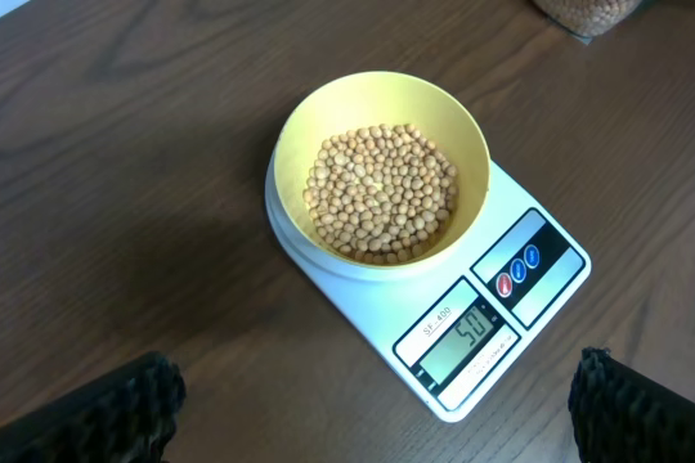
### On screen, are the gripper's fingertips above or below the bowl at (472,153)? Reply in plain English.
In the image, the gripper's fingertips are below the bowl at (472,153).

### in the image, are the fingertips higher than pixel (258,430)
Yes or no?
Yes.

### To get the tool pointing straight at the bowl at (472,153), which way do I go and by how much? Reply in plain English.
5.6cm right and 0.4cm up to line up with the bowl at (472,153).

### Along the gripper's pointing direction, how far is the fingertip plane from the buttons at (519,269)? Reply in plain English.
Around 17.6cm forward.

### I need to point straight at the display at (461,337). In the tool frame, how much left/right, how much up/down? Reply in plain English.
The alignment correction needed for the display at (461,337) in gripper coordinates is 5.2cm right and 10.6cm down.

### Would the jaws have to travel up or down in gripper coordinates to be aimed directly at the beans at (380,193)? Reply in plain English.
To aim directly at the beans at (380,193), the end effector must shift, in its own frame, down.

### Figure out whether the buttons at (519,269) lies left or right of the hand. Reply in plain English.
I'm going with right.

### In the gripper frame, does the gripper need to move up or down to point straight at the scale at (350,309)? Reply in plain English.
In the gripper's frame, pointing straight at the scale at (350,309) requires the gripper to move down.

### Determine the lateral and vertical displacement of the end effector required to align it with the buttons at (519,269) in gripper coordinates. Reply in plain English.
In the tool frame, pointing the fingers straight at the buttons at (519,269) calls for a shift of 9.5cm right and 7.6cm down.

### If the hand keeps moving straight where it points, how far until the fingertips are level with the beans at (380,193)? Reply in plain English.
18.4cm more.

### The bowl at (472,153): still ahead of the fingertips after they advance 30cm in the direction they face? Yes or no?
No

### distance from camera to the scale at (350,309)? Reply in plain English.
Around 26.8cm.

